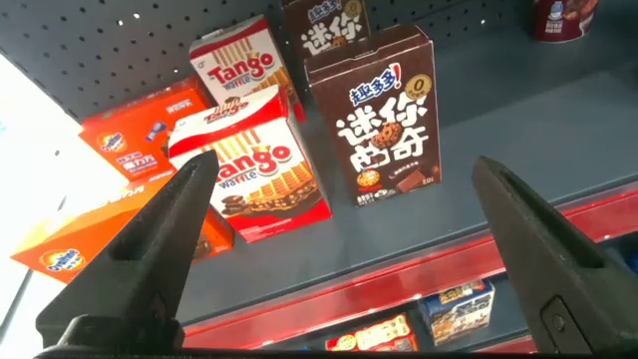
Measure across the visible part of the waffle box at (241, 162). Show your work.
True size ≈ 13.7 cm
Edge pixels: (221, 104), (268, 236)
Size in pixels = √((268 - 221)² + (236 - 104)²) = 140 px
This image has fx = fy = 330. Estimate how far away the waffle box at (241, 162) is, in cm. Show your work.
Distance from the camera = focal length · true size / size in pixels = 330 · 13.7 / 140 = 32.3 cm
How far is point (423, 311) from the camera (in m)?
0.54
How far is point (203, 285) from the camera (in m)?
0.34
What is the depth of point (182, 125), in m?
0.27
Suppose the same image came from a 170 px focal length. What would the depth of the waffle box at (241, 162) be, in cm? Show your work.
Distance from the camera = focal length · true size / size in pixels = 170 · 13.7 / 140 = 16.6 cm
